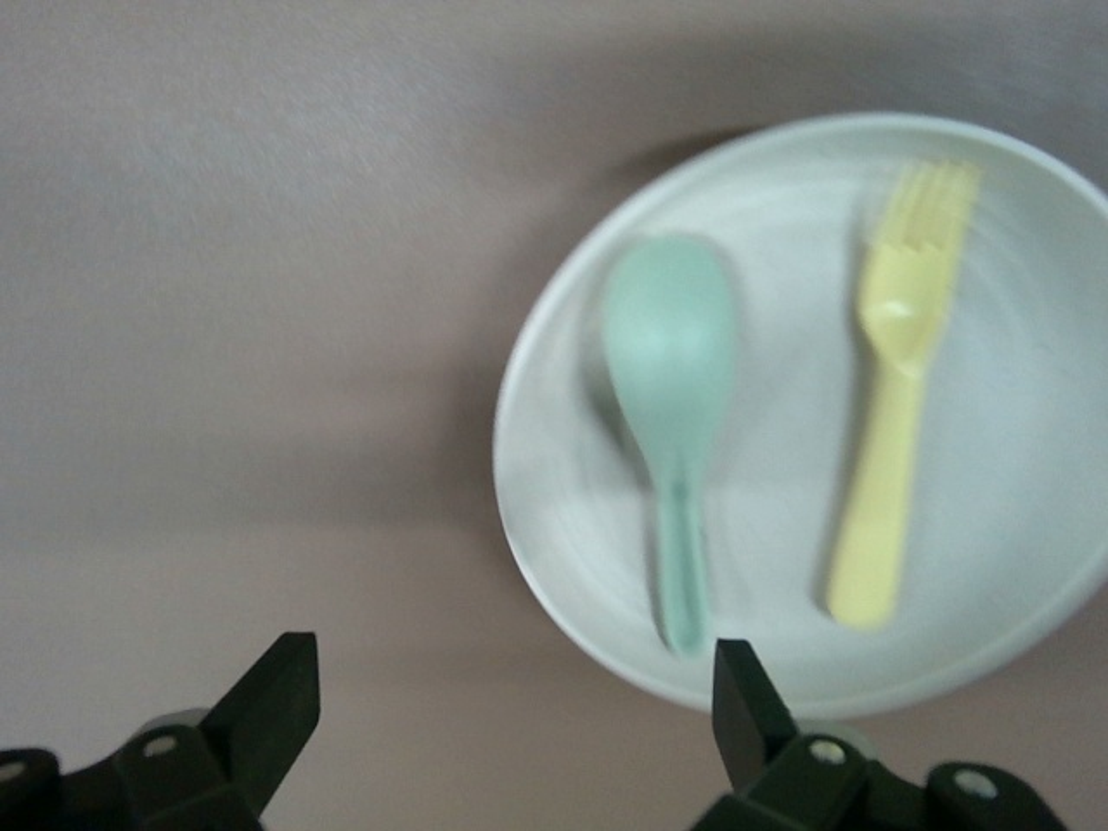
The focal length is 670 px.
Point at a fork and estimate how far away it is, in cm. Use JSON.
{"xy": [909, 272], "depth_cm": 19.3}
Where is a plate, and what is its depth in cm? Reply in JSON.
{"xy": [1010, 520], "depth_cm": 22.9}
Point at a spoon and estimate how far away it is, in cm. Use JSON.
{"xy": [667, 321], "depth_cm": 19.6}
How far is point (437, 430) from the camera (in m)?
0.223
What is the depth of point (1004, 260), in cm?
19.5
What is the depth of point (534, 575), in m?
0.218
